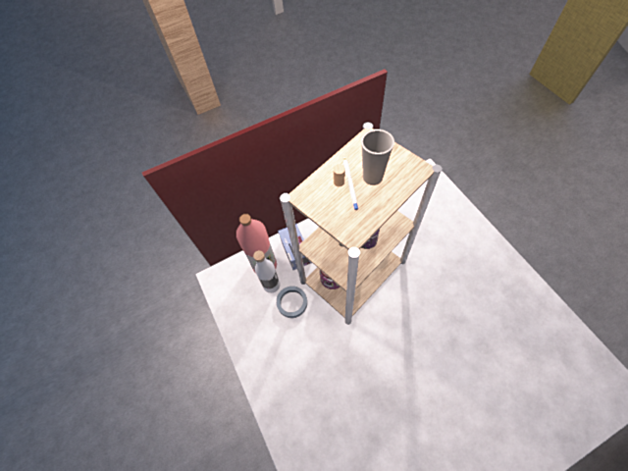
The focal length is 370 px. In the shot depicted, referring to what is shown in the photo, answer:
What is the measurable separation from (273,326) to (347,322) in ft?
0.79

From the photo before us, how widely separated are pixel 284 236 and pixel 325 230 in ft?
1.64

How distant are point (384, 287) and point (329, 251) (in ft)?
1.02

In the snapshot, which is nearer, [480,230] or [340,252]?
[340,252]

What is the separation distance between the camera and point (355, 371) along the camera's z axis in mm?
1103

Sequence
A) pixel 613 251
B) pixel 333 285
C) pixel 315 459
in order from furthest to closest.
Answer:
pixel 613 251, pixel 333 285, pixel 315 459

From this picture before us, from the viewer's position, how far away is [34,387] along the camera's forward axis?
73.09 inches

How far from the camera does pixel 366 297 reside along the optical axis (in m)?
1.20

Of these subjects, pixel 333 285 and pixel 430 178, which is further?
pixel 333 285

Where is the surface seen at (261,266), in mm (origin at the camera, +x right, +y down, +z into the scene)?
(-155, 91, 1081)

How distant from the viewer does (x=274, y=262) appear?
124.1cm

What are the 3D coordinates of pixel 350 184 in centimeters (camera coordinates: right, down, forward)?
(8.1, -11.2, 80.9)

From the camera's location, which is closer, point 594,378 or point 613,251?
point 594,378

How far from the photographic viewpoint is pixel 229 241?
1886 mm

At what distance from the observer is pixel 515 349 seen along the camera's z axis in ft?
3.63

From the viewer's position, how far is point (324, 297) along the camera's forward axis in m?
1.21

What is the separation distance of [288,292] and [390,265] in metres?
0.36

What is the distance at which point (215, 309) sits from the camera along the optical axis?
1222 millimetres

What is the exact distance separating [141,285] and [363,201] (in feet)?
5.69

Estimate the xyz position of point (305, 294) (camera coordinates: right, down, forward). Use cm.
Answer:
(-2.7, 19.5, 120.3)

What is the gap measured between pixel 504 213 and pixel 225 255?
1648 mm

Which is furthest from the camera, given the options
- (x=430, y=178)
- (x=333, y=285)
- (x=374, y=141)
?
(x=333, y=285)

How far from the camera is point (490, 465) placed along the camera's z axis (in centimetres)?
97.0
